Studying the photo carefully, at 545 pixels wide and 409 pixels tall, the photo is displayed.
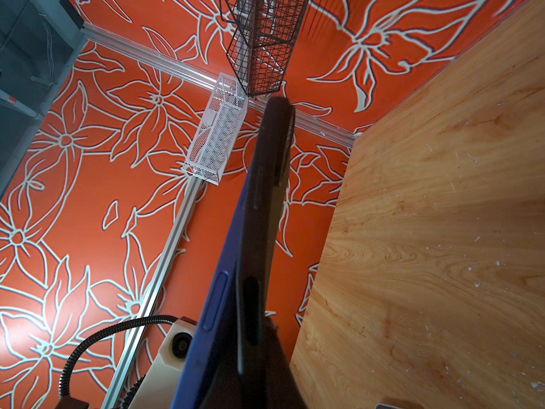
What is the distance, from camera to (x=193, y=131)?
2.352 ft

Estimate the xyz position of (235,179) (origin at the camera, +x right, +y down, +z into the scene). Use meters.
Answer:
(-0.121, -0.074, 0.723)

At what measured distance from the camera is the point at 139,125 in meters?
0.690

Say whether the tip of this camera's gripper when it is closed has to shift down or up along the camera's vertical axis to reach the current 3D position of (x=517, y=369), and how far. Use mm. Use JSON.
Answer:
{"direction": "down", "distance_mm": 76}

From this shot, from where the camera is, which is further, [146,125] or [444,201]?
[146,125]

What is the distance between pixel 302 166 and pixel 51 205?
2.529 ft

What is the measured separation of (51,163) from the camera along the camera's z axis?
0.633 m

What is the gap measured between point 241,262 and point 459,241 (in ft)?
1.046

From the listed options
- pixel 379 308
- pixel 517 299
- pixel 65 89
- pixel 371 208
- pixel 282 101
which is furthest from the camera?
pixel 65 89

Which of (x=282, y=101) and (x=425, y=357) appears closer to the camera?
(x=282, y=101)

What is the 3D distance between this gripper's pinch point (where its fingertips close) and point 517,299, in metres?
0.256

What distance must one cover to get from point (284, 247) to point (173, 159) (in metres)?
0.436

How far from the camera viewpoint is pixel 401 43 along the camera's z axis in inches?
17.73

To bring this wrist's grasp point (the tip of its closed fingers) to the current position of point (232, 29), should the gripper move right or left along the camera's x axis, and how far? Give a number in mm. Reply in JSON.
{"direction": "left", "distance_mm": 89}

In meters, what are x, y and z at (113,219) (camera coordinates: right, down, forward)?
(-0.475, 0.042, 0.645)

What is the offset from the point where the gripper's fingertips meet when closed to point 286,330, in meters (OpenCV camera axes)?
(0.048, 0.299, 0.599)

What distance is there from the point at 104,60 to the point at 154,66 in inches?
6.31

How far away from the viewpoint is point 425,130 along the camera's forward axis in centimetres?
42.3

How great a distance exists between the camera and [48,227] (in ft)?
2.012

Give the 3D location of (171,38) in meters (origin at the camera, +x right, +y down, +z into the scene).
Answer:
(-0.293, -0.446, 0.624)

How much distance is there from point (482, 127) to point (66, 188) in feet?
3.077

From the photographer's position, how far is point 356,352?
1.298 feet

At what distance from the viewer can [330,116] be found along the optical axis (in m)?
0.725

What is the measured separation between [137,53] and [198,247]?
0.621m

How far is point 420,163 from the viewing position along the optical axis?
1.330 feet

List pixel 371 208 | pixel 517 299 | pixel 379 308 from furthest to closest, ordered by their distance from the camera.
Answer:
pixel 371 208 > pixel 379 308 > pixel 517 299

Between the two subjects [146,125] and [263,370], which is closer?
[263,370]
